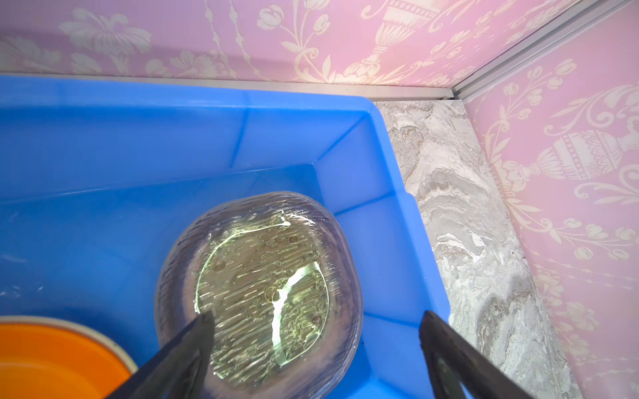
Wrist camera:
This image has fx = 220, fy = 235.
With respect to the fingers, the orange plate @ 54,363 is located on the left.
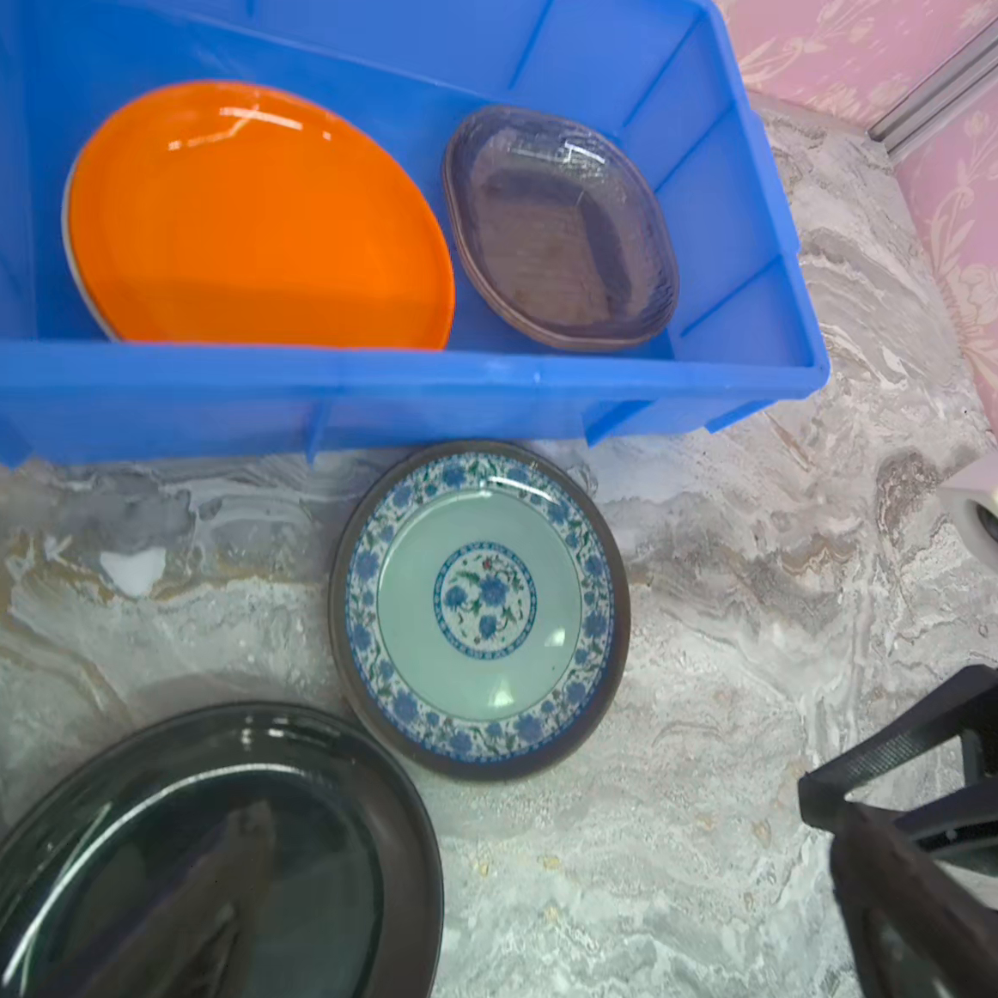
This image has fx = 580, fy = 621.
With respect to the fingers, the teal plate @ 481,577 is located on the left.
